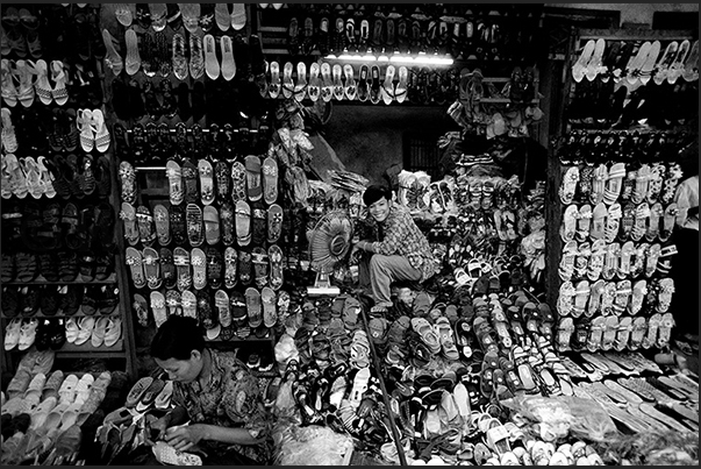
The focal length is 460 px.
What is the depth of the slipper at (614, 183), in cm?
363.3
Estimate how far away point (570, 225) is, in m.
3.69
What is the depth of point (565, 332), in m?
3.73
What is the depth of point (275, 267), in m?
3.60
